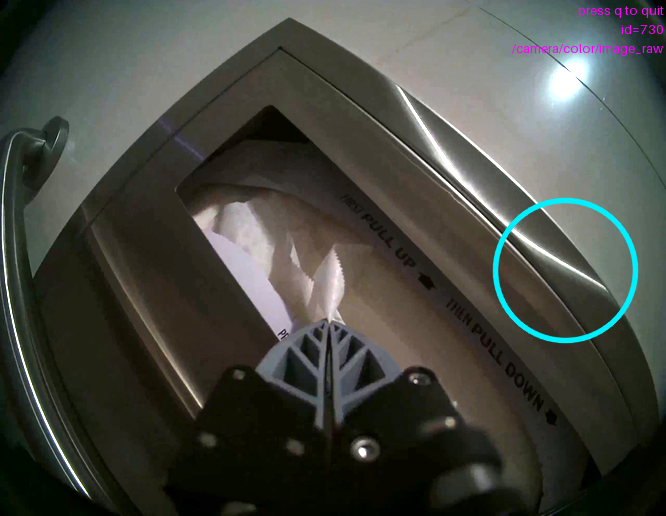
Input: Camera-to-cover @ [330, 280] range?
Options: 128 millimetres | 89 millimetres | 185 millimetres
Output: 128 millimetres
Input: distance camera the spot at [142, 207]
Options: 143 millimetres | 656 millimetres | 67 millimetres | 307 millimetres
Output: 143 millimetres
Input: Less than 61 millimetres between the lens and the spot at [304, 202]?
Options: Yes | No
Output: No
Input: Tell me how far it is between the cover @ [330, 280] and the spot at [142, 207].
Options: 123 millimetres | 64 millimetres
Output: 123 millimetres
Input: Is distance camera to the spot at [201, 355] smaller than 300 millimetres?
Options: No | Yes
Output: Yes
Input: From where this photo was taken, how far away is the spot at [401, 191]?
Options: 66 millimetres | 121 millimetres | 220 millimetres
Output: 121 millimetres
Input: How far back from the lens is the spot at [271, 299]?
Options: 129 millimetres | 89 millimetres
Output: 129 millimetres
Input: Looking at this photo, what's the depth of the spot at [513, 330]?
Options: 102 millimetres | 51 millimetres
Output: 102 millimetres
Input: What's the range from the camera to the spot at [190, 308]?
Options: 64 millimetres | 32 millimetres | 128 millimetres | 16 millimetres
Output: 128 millimetres
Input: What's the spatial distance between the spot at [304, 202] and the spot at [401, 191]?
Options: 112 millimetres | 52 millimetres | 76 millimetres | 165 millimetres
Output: 52 millimetres
